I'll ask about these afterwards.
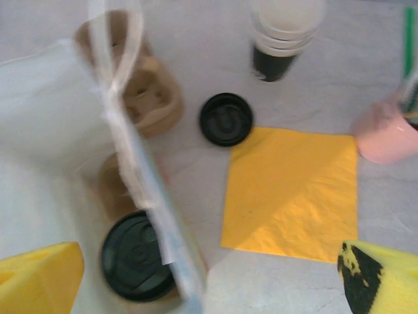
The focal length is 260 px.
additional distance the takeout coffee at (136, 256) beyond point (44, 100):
33 mm.
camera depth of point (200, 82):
461 mm.
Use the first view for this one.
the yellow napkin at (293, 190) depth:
401 mm.
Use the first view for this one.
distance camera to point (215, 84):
459 mm.
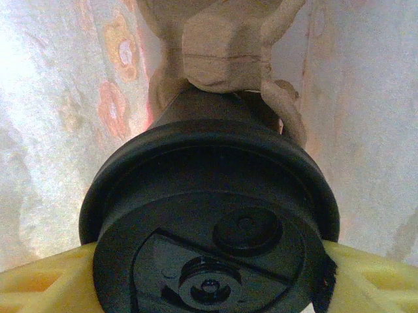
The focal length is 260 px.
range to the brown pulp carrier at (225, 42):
111 mm.
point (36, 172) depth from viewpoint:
231 mm.
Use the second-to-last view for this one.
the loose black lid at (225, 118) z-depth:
428 mm.
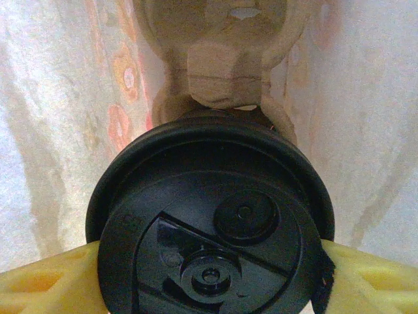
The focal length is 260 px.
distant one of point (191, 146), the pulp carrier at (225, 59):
The pulp carrier at (225, 59).
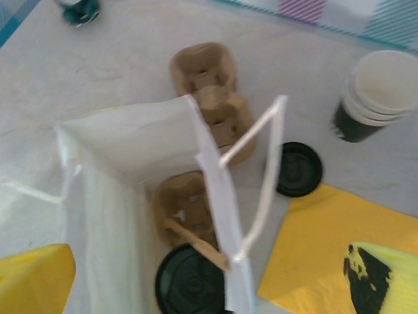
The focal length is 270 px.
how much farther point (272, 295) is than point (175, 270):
111 mm.
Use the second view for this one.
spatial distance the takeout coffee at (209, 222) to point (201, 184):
12 mm.
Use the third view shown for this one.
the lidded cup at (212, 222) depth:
78 mm.
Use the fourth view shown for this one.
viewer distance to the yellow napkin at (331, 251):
409 mm.
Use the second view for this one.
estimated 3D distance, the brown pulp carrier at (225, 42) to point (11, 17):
149 mm.
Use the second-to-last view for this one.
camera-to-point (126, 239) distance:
76 mm.
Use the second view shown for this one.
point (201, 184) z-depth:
64 mm.
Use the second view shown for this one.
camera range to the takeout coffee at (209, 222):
69 mm.
